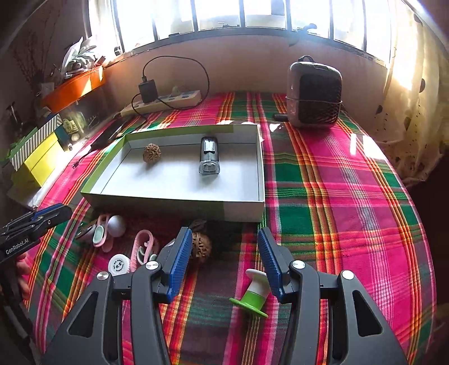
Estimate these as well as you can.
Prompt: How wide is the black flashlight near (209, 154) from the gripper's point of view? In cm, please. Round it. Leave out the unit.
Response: 2

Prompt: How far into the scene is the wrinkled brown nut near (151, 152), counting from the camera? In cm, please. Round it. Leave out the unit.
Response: 24

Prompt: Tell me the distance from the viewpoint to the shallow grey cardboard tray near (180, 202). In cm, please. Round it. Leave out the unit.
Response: 16

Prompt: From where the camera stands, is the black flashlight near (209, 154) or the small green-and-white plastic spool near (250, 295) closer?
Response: small green-and-white plastic spool

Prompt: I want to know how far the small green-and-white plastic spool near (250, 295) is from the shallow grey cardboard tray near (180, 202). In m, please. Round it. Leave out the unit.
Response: 0.10

